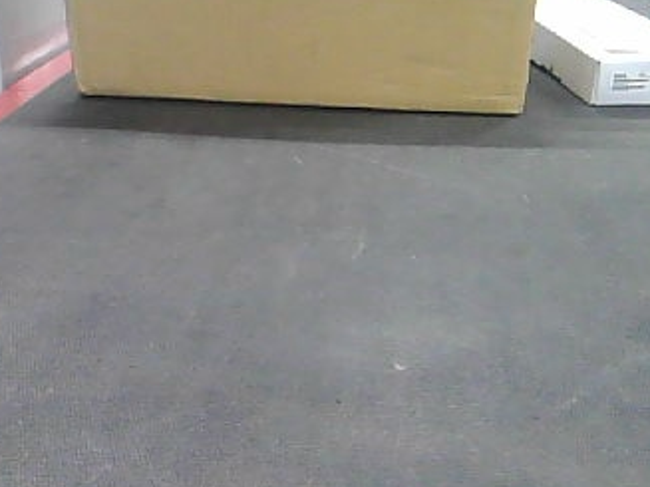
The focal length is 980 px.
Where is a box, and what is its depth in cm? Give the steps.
Pixel: (388, 24)
Endpoints: (70, 26), (531, 26)
Size in the image = 531 − 70 = 461 px
Physical size ≈ 45.1 cm
Distance from the camera = focal length × physical size ÷ size in the image = 980 × 45.1 ÷ 461 = 95.9 cm
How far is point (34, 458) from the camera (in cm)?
43.1
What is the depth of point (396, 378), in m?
0.499
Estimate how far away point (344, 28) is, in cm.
96.1
